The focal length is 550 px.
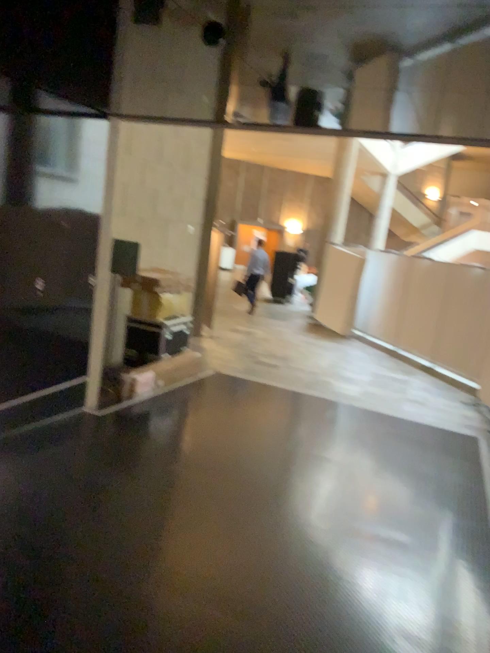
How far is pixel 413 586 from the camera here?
3.18 meters

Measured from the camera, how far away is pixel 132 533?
3.31 m

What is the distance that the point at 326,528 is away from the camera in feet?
12.3

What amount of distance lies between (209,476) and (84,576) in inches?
60.9

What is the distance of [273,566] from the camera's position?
3.20 meters

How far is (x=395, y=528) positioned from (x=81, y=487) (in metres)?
2.22

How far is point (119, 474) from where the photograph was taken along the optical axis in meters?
4.09

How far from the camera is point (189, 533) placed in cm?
342

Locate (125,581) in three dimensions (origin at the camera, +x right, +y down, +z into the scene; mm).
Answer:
(-629, 1337, 2842)

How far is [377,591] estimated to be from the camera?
3092mm

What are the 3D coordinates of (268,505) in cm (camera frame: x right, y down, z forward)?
(16, 131, 397)

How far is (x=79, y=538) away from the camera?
10.4 feet

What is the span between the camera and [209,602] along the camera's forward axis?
2791 millimetres

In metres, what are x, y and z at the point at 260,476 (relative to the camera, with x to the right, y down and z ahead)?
(0.11, 1.23, 4.41)
